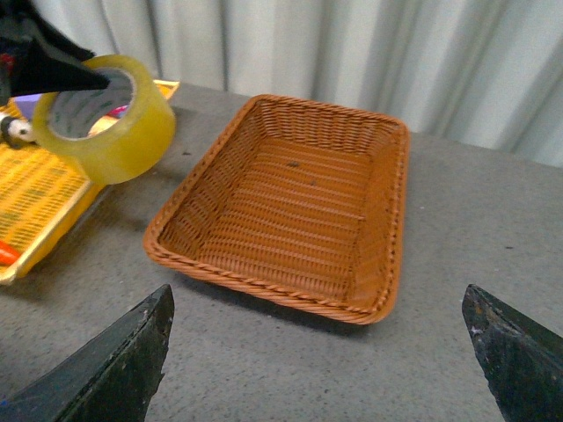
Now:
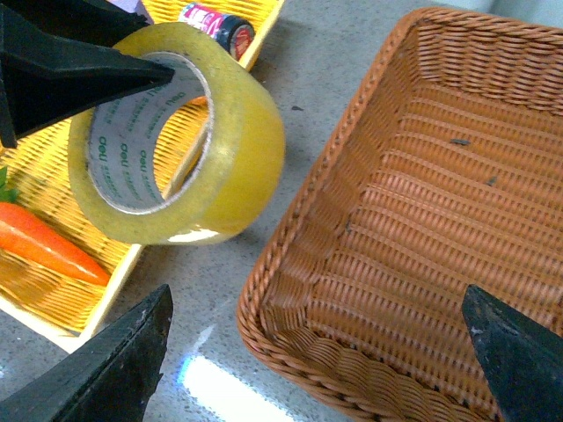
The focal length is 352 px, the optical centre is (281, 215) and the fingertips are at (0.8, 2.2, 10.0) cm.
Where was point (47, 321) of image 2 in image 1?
out of view
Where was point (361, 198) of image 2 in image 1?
[232, 196]
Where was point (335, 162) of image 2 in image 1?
[211, 164]
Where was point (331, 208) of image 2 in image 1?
[210, 194]
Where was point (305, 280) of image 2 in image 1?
[193, 239]
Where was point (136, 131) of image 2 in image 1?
[77, 119]
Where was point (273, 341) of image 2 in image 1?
[170, 251]
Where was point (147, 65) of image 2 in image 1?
[95, 74]
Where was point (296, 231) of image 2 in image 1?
[186, 197]
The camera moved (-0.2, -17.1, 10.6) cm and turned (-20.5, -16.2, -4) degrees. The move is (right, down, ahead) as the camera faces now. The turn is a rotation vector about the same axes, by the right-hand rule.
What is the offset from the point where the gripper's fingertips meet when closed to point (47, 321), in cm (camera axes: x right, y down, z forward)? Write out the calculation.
Same point in image 1: out of view, so can't triangulate
Depth ≈ 25.9 cm
Right of the camera ≈ -17.5 cm
Down from the camera ≈ 7.9 cm
Offset = (right, down, depth) - fingertips = (-17.5, 7.9, 25.9) - (0.8, 2.2, 10.0) = (-18.3, 5.7, 15.9) cm
Between the fingers? no
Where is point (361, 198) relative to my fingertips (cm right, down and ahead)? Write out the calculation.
Same point in image 1: (232, 196)
Lens distortion: small
Corrected for the turn = (232, 196) rotated by (20.5, 16.2, 4) degrees = (340, 60)
Disparity in y = 60 - 198 = -138 px
Pixels from centre = 60 - 215 = -155 px
Depth = (focal length × move down - pixels from centre × move ahead) / disparity = (352 × (-17.1) - (-155) × 10.6) / (-138) = (-6019.2 - (-1643)) / (-138) = -4376.2 / (-138) = 31.7 cm
Right of the camera = (x - centre x) × depth / focal length = (361 - 281) × 31.7 / 352 = 7.2 cm
Down from the camera = (y - centre y) × depth / focal length = (198 - 215) × 31.7 / 352 = -1.5 cm
Offset = (right, down, depth) - fingertips = (7.2, -1.5, 31.7) - (0.8, 2.2, 10.0) = (6.4, -3.7, 21.7) cm
Between the fingers? no
